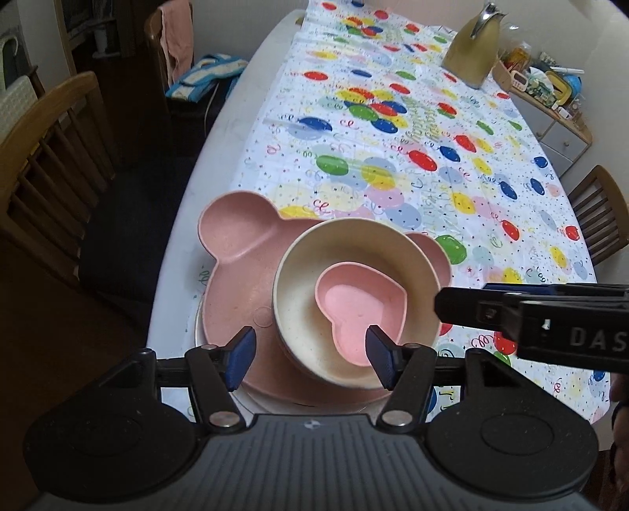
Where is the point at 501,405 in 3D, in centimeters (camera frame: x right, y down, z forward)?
(4.7, 3.6, 5.6)

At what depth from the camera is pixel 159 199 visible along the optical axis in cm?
68.5

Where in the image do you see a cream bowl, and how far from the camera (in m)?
(299, 295), 0.201 m

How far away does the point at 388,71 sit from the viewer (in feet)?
1.889

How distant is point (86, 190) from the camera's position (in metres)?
0.606

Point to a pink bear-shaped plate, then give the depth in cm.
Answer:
(240, 283), 25.4 cm

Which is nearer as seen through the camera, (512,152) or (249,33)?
(512,152)

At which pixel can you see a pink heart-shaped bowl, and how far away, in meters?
(362,311), 0.219 meters

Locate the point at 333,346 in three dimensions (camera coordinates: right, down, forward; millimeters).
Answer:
(16, 59, 198)

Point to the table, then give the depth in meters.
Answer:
(220, 149), 0.373 meters

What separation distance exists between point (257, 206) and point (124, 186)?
0.656m

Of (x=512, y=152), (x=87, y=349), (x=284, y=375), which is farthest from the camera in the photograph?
(x=87, y=349)

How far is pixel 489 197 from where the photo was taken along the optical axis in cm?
42.9

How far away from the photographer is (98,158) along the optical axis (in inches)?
24.64

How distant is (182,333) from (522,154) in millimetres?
762

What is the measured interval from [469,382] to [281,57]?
67.4cm

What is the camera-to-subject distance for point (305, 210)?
1.141ft

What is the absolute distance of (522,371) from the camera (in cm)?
29.6

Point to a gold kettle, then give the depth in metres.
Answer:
[472, 51], 0.567 metres

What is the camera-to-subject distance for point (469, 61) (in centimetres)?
59.6

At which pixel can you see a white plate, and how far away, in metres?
(199,328), 0.240 metres

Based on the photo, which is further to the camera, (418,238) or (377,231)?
(418,238)

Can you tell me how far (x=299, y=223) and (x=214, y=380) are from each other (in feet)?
0.663
